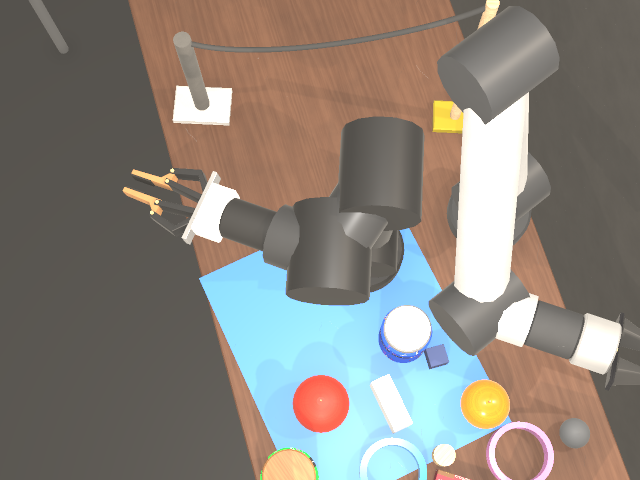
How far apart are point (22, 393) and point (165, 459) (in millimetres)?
403

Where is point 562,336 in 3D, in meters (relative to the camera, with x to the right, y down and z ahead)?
(0.319, 0.127, 1.184)

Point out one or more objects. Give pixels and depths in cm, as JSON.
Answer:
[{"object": "cylinder", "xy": [443, 455], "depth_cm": 128.4}]

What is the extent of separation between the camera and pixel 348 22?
4.930 feet

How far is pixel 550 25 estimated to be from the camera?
67.34 inches

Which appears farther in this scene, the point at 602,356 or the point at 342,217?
the point at 602,356

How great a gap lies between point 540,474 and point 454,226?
15.00 inches

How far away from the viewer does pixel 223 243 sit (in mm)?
1400

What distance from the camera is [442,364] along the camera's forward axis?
1.33 meters

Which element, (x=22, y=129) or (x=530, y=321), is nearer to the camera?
(x=530, y=321)

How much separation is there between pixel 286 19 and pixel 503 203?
0.58 meters

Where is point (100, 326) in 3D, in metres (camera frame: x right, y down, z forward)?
(-0.565, 0.223, 2.321)

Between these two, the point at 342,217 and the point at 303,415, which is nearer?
the point at 342,217

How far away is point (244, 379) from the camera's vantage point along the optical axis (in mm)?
1342

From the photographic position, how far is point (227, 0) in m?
1.51

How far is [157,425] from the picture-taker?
2.25 metres

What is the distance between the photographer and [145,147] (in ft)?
8.05

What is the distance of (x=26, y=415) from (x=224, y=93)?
1.20 meters
